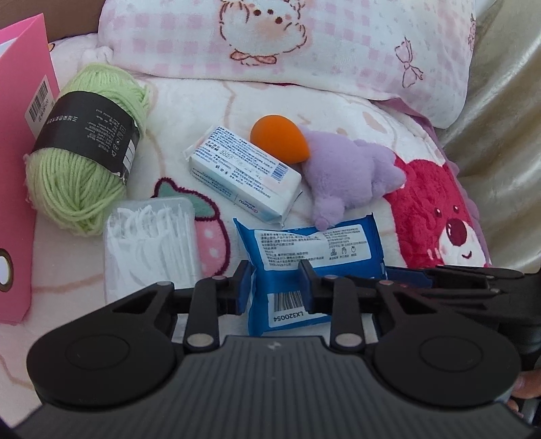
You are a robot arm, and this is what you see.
**Question:** distance from camera to pixel (393, 120)?
Options: 308 millimeters | 686 millimeters | 460 millimeters
**Answer:** 308 millimeters

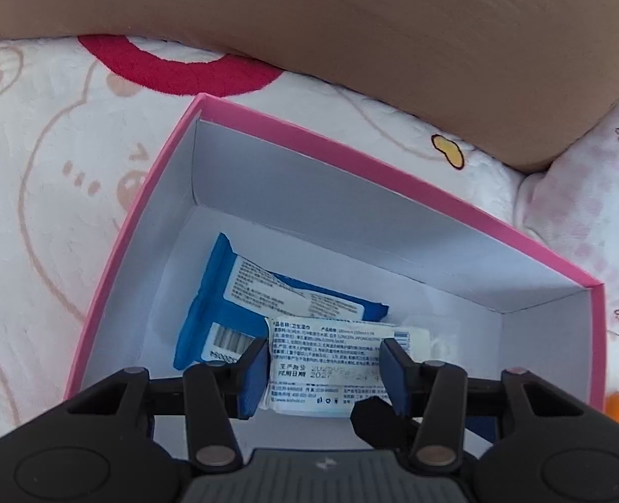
**Question:** distance from camera to pixel (362, 396)?
Options: 144 millimeters | 295 millimeters
**Answer:** 144 millimeters

